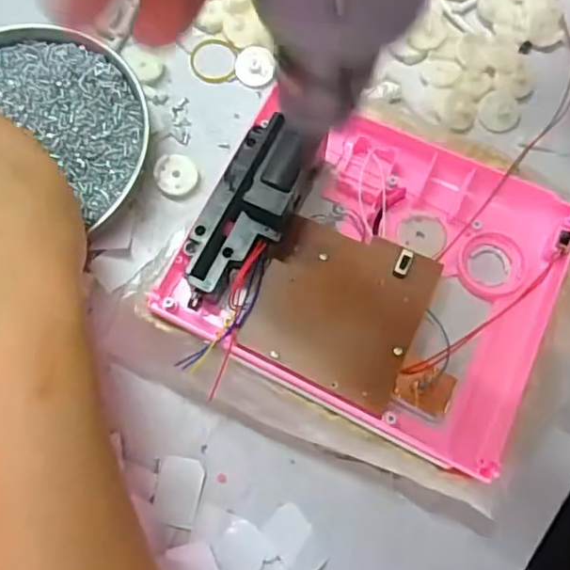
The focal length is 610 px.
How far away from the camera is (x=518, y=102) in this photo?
1.155 ft

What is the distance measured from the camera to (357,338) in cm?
27.9

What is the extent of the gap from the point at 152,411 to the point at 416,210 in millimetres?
162

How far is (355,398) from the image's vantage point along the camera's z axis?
0.27m

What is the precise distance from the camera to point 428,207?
301 millimetres

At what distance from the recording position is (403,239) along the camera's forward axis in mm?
300

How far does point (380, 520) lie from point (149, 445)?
0.11m

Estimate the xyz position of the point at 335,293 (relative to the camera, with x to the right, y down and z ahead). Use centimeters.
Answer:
(2.3, 0.4, 28.4)

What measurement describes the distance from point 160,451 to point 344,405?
9.5cm

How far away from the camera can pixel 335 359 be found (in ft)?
0.91

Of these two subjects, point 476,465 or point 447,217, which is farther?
point 447,217

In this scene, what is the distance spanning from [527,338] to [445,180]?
83mm

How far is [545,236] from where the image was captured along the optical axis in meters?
0.29

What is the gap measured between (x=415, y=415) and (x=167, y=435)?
0.385 feet

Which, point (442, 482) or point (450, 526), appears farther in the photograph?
point (450, 526)

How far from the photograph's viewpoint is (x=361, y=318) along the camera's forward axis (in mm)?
281

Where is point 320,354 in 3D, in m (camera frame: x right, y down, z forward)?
(0.015, 0.030, 0.277)

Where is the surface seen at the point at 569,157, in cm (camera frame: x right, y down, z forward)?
(16.1, -7.2, 34.8)

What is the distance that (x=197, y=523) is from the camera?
29.0cm

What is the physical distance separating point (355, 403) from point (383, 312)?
0.139ft
